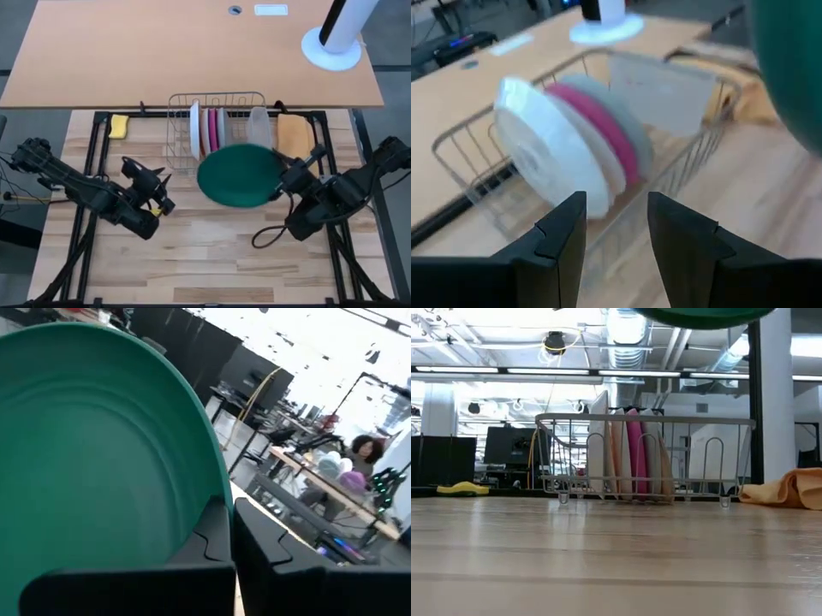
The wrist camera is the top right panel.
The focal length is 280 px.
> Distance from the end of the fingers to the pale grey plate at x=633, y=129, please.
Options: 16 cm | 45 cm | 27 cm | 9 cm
27 cm
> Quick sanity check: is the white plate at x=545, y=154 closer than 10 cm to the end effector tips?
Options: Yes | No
No
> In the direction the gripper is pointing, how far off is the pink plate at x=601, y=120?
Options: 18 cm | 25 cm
25 cm
